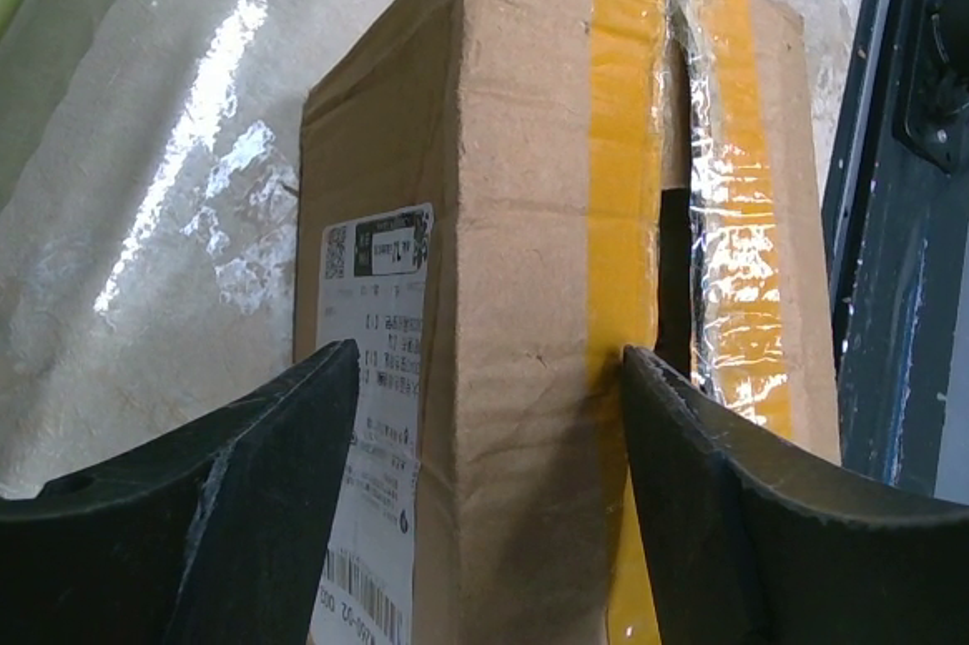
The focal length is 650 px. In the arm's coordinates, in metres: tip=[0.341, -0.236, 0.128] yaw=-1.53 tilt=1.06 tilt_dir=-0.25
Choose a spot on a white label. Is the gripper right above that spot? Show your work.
White label: at (373, 275)
Going straight down, the gripper lands at: (486, 358)
Error right in the picture ≈ -0.019 m
Error up in the picture ≈ 0.021 m
Picture right, in the arm's axes = (cos(yaw), sin(yaw)) = (cos(-1.53), sin(-1.53)) = (0.041, -0.999)
Picture up, in the arm's axes = (-sin(yaw), cos(yaw)) = (0.999, 0.041)
Move = error right · picture right + error up · picture up = -0.019 · (0.041, -0.999) + 0.021 · (0.999, 0.041) = (0.020, 0.020) m
Target = tip + move = (0.341, -0.236) + (0.020, 0.020) = (0.361, -0.216) m
Distance to move = √(0.020² + 0.020²) = 0.028 m
Lined up (within 0.02 m)? 0.028 ≥ 0.02, so no
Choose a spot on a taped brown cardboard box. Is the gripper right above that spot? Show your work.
Taped brown cardboard box: at (484, 150)
Going straight down, the gripper lands at: (486, 358)
Error right in the picture ≈ -0.011 m
Error up in the picture ≈ 0.041 m
Picture right, in the arm's axes = (cos(yaw), sin(yaw)) = (cos(-1.53), sin(-1.53)) = (0.041, -0.999)
Picture up, in the arm's axes = (-sin(yaw), cos(yaw)) = (0.999, 0.041)
Move = error right · picture right + error up · picture up = -0.011 · (0.041, -0.999) + 0.041 · (0.999, 0.041) = (0.041, 0.013) m
Target = tip + move = (0.341, -0.236) + (0.041, 0.013) = (0.382, -0.223) m
Distance to move = √(0.041² + 0.013²) = 0.043 m
Lined up (within 0.02 m)? 0.043 ≥ 0.02, so no
